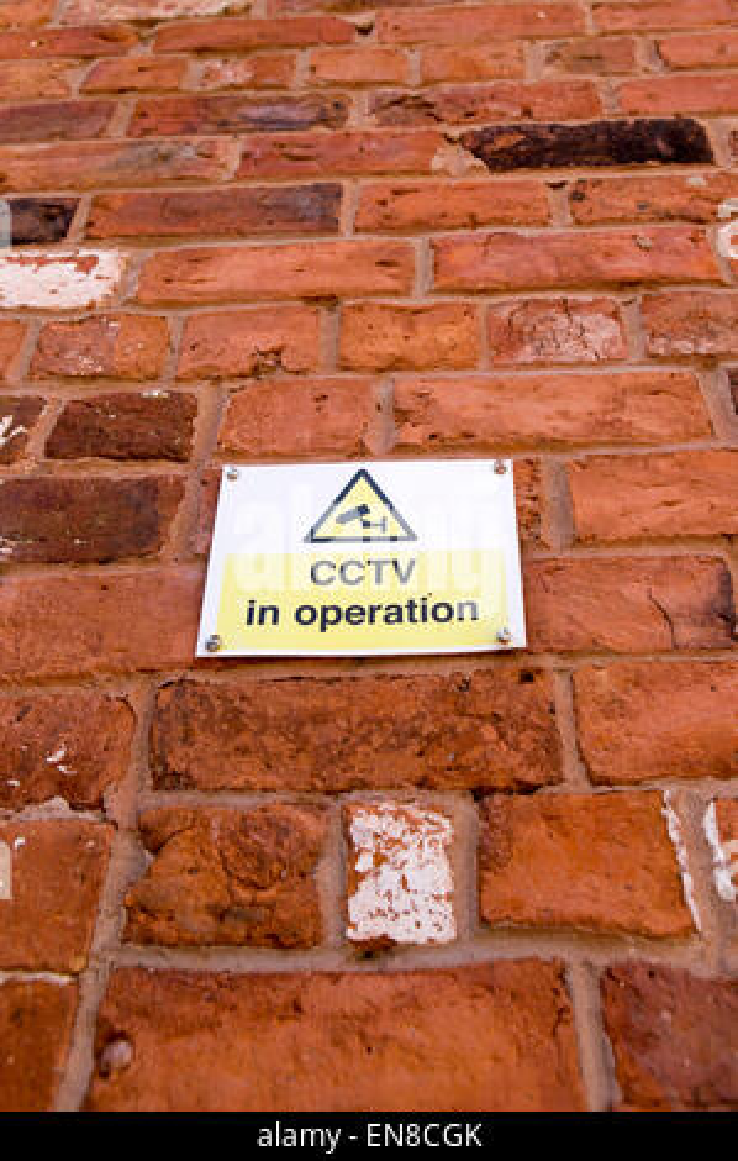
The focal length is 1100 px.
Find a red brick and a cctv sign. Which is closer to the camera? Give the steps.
Red brick: at (339, 1043), depth ~ 58.1 cm
Cctv sign: at (364, 559), depth ~ 70.2 cm
Depths: 58.1 < 70.2
Answer: red brick
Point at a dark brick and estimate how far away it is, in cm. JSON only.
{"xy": [591, 144], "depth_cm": 87.9}
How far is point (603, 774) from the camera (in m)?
0.639
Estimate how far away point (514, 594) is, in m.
0.688
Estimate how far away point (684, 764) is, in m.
0.642
